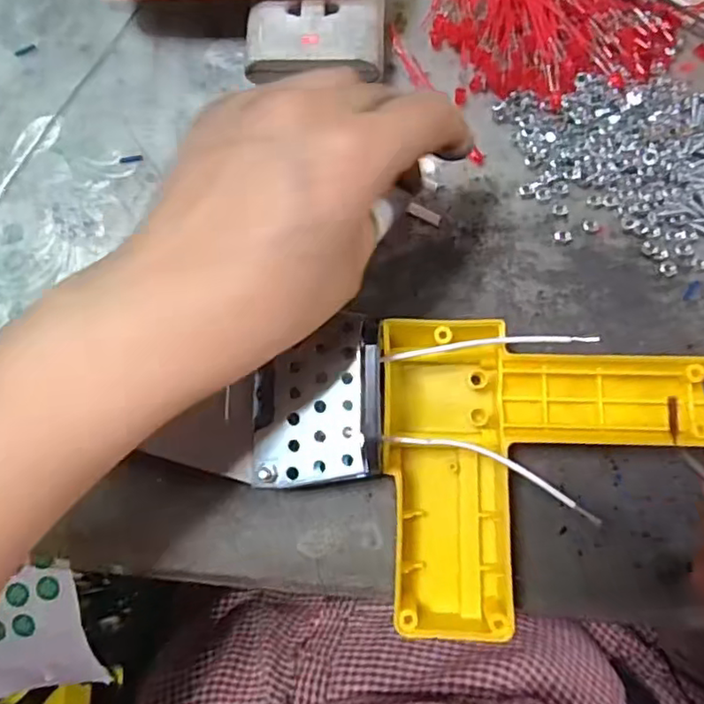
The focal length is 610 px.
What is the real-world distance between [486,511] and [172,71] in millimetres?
248

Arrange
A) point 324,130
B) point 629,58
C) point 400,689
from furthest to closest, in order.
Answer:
1. point 400,689
2. point 629,58
3. point 324,130

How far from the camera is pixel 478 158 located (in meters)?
0.274

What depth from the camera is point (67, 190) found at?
27.9cm

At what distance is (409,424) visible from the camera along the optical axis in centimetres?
26.2

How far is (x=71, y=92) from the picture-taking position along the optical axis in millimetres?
287

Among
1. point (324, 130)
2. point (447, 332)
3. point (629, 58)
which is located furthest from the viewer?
point (629, 58)

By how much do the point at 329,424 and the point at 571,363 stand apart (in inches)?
3.87

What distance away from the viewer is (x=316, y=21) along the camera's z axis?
0.842 feet

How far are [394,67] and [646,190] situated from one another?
0.429 feet

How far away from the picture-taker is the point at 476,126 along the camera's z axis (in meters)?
0.278

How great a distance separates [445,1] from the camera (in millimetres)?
279

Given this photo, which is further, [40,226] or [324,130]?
[40,226]

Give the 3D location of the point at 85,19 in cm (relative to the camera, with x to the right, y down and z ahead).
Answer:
(-13.3, -16.7, 28.8)

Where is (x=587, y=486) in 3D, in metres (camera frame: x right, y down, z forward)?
(0.098, 0.055, 0.259)

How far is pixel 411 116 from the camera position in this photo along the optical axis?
0.175 meters

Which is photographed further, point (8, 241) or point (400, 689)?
point (400, 689)

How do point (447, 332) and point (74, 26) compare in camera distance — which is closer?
point (447, 332)

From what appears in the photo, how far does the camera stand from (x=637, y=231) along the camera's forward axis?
26.6 cm

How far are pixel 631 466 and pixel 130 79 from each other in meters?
0.289

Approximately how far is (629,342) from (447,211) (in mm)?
98

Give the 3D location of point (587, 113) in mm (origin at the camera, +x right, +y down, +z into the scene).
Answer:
(108, -110, 266)

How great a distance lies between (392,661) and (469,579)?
12.4 centimetres
